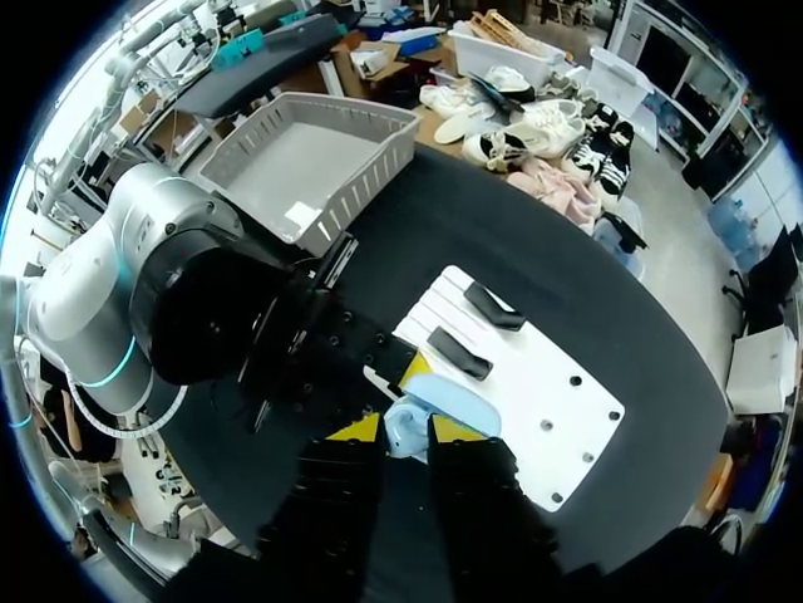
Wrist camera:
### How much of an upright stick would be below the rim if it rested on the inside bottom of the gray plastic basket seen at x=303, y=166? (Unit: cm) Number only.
8

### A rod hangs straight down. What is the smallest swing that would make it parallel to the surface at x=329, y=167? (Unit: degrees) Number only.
90

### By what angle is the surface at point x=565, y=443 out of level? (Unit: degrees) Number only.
0

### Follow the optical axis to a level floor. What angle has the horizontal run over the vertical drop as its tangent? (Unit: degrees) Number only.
18

